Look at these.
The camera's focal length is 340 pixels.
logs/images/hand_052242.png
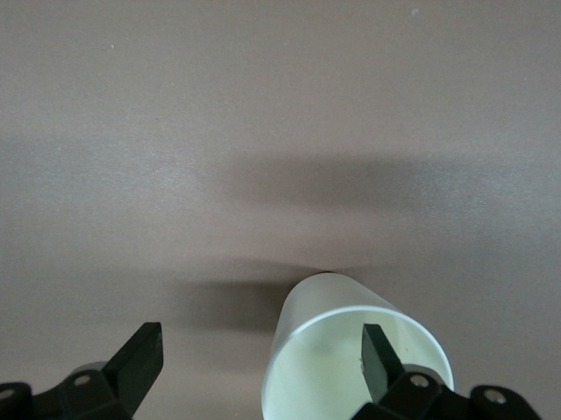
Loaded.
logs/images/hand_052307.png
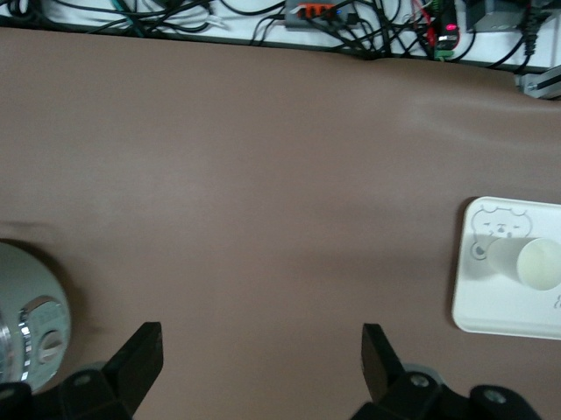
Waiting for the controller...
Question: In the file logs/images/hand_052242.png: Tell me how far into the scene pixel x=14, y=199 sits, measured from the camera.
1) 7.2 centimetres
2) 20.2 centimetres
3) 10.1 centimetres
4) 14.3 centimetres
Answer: 2) 20.2 centimetres

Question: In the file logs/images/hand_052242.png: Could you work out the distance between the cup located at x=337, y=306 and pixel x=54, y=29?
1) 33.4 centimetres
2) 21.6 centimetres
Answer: 2) 21.6 centimetres

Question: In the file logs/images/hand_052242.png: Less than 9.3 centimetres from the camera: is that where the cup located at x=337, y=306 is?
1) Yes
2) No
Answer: 2) No

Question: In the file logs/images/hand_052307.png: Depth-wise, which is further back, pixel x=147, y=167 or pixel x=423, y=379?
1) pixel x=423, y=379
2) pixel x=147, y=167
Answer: 2) pixel x=147, y=167

